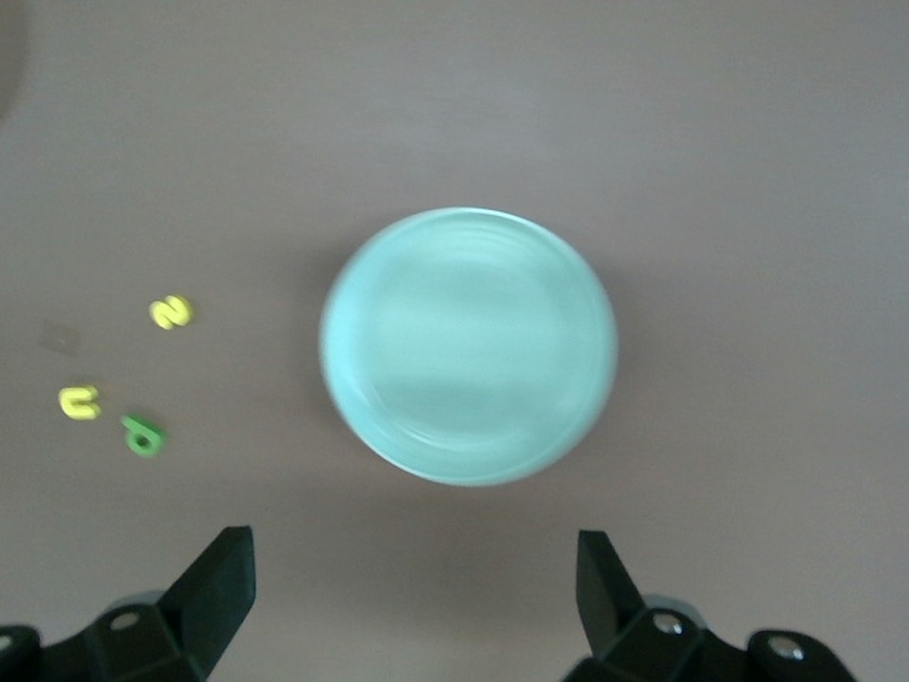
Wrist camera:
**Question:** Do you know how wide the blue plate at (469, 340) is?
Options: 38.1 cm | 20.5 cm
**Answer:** 20.5 cm

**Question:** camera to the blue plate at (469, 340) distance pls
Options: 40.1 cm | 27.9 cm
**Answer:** 40.1 cm

